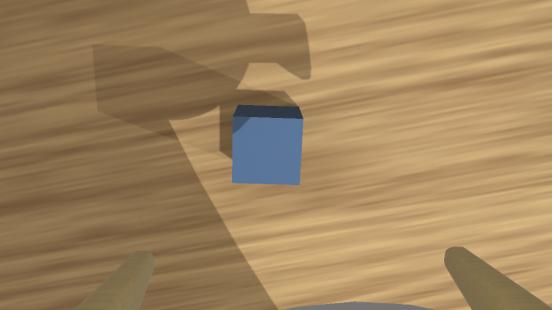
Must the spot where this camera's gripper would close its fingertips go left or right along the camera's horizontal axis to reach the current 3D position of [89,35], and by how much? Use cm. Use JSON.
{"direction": "left", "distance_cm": 11.5}

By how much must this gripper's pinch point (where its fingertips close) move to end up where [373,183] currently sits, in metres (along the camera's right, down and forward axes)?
(0.056, -0.012, 0.150)

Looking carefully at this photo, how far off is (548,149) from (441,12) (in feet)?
0.367

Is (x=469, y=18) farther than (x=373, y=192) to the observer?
No

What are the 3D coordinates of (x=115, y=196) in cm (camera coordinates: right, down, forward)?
(-10.3, 2.7, 27.5)

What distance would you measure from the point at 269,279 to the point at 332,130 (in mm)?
112

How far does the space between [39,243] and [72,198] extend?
41mm

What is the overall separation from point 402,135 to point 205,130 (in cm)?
12.2

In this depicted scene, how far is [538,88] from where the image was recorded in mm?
258

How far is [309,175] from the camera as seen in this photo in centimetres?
27.3

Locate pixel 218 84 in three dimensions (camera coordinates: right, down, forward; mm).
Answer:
(-34, -42, 256)

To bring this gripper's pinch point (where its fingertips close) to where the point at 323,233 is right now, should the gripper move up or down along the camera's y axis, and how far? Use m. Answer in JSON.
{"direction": "down", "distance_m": 0.022}

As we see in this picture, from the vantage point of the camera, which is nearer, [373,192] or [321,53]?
[321,53]

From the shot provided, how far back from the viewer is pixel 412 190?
10.87 inches

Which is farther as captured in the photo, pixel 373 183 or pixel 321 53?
pixel 373 183

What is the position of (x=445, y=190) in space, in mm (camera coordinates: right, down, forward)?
(109, 23, 276)

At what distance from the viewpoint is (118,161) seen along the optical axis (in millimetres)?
269

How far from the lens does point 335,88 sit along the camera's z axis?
0.257 meters

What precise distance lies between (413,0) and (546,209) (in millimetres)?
163

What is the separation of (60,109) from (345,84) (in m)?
0.173

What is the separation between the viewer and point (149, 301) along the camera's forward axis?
297mm

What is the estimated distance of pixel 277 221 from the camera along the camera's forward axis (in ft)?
0.922

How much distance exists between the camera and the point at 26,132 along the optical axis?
0.263m

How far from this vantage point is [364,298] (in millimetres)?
298

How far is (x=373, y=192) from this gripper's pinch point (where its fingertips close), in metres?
0.162
